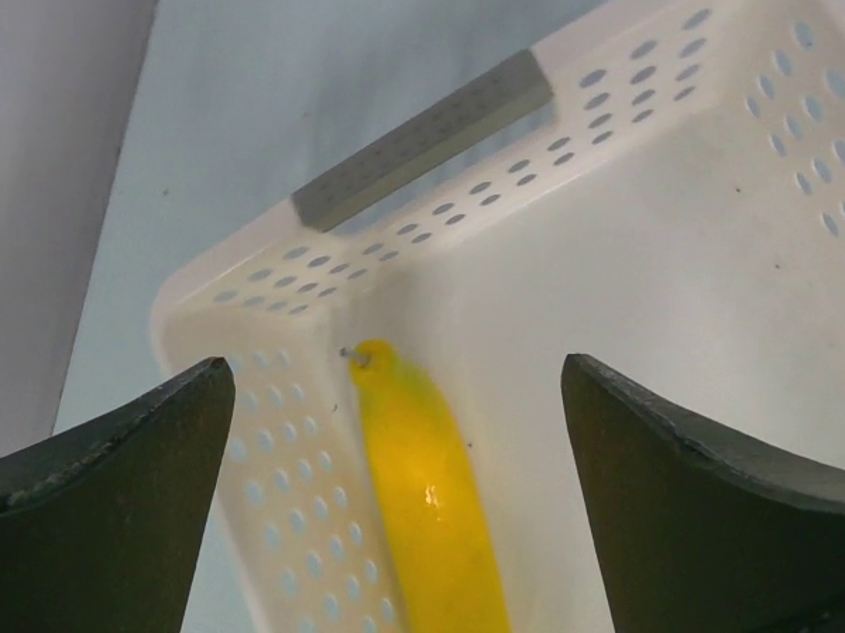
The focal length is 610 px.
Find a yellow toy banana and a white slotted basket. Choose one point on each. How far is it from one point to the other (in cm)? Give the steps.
Yellow toy banana: at (429, 499), depth ≈ 21.2 cm
White slotted basket: at (728, 234), depth ≈ 21.7 cm
Gap across the image ≈ 14.2 cm
Depth gap = 21.7 − 21.2 = 0.5 cm
Straight-line distance = √(gap across the image² + depth gap²) = √(14.2² + 0.5²) = 14.2 cm
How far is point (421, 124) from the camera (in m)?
0.17
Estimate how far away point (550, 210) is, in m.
0.24
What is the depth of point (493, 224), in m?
0.24
